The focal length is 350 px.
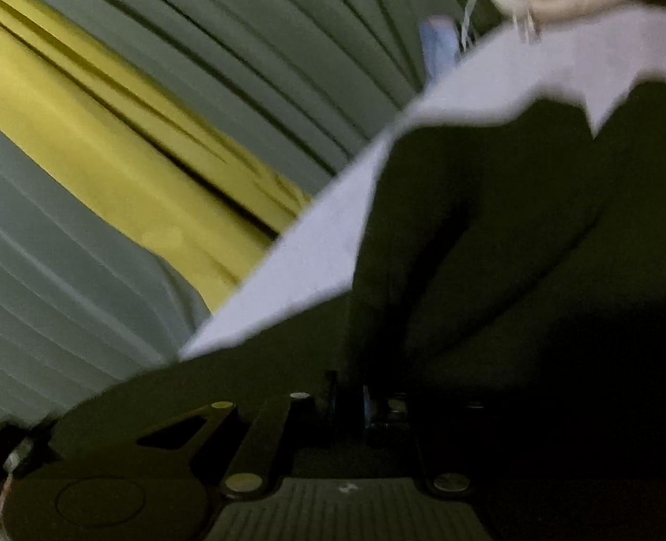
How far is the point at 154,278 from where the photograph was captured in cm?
86.9

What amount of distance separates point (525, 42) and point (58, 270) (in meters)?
1.12

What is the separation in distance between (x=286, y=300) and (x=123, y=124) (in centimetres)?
76.3

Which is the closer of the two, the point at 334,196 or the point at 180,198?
the point at 334,196

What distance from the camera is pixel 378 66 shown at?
3.049 feet

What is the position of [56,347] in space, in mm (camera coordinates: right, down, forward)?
(-924, 228, 888)

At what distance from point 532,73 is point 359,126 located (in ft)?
2.68

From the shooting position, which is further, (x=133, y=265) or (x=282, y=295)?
(x=133, y=265)

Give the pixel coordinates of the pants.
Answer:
(509, 260)

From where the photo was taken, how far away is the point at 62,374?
93.7cm

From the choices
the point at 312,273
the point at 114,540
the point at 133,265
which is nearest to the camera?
the point at 114,540

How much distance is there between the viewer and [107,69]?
0.65m

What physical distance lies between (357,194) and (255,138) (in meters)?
0.71

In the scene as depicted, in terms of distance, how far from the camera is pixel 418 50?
947 millimetres

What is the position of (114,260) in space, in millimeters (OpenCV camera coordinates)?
(-583, -39, 815)

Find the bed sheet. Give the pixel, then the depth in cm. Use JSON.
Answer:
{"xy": [320, 250], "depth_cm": 27.4}

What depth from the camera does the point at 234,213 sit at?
91.0 cm

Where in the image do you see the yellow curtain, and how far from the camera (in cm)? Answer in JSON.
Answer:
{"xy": [107, 165], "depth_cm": 71.8}

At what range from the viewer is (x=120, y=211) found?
0.77 metres

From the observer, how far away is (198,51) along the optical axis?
0.73 metres
